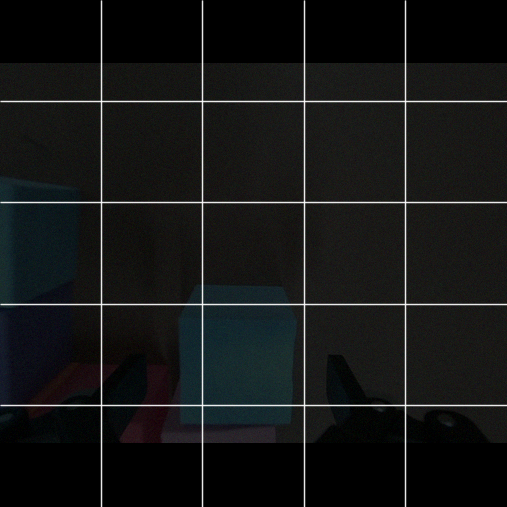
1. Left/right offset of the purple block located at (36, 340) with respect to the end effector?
Just about 11.4 centimetres to the left.
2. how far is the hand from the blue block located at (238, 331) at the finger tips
It measures 2.9 centimetres.
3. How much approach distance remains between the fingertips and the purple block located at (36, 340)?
0.8 centimetres more.
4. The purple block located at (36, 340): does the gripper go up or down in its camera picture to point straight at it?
Needs to go up.
